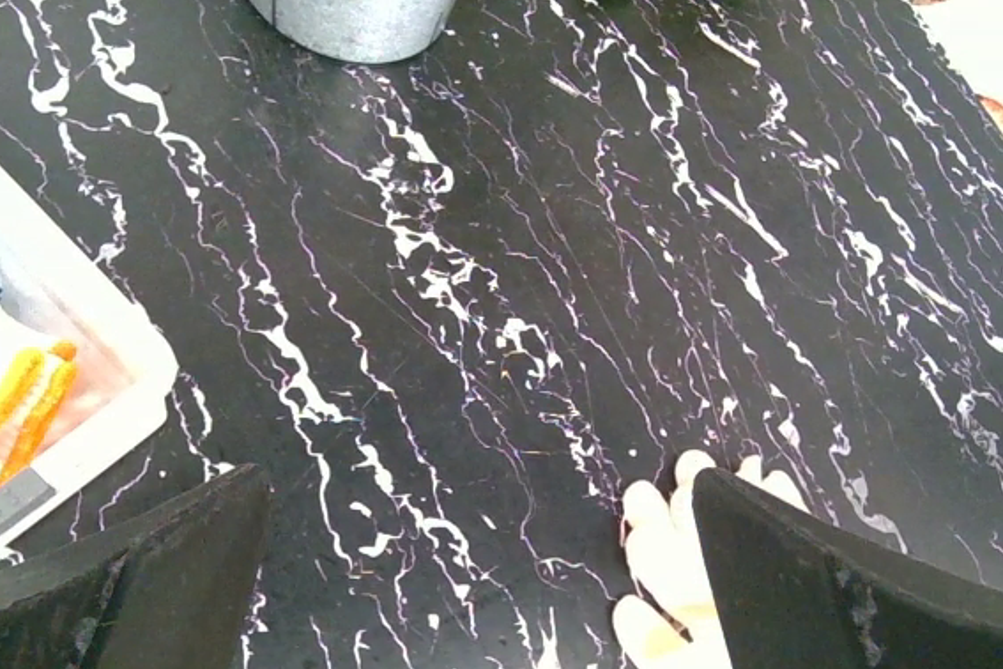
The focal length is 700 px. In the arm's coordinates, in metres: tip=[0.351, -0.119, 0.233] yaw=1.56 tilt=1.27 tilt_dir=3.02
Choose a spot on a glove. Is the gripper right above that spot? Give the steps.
Glove: pixel (680, 655)
Where the gripper would land: (340, 588)
Gap right in the image ≈ 0.187 m
Gap up in the image ≈ -0.030 m
Image right, in the arm's axes = (cos(yaw), sin(yaw)) = (cos(1.56), sin(1.56)) = (0.011, 1.000)
Image up, in the arm's axes = (-sin(yaw), cos(yaw)) = (-1.000, 0.011)
Move = gap right * image right + gap up * image up = 0.187 * (0.011, 1.000) + (-0.030) * (-1.000, 0.011) = (0.032, 0.187) m
Goal = tip + move = (0.351, -0.119) + (0.032, 0.187) = (0.383, 0.068) m
Length of the move = sqrt(0.032^2 + 0.187^2) = 0.190 m
Lined up (within 0.02 m)? 0.190 >= 0.02, so no
